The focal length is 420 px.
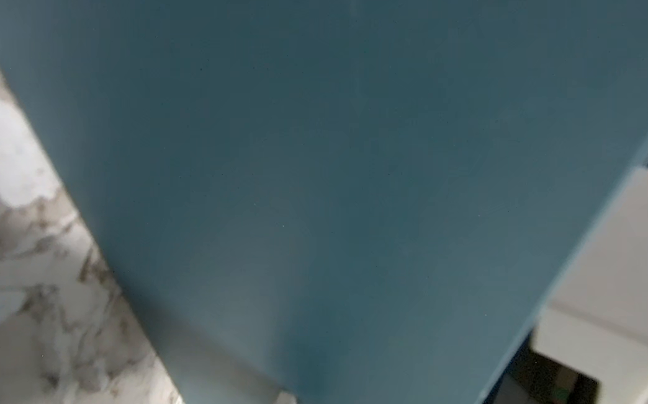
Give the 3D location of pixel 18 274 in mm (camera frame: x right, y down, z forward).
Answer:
(-45, 10, 56)

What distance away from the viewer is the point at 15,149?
5.3cm

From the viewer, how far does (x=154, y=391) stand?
102mm

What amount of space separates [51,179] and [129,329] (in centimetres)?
4.0

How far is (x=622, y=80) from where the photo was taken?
0.043m

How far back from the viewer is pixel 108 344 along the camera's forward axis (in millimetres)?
80

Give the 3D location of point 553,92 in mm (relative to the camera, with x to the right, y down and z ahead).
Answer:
(22, -10, 45)

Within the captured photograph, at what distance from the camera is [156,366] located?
101 millimetres

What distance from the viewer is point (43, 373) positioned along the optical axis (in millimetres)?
64

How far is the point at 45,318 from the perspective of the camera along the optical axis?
63mm

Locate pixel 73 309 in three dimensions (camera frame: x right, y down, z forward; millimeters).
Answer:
(-44, 18, 69)

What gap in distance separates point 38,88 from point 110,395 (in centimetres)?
6.2

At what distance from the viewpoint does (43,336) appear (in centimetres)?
6.3

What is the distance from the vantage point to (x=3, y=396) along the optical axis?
0.186ft
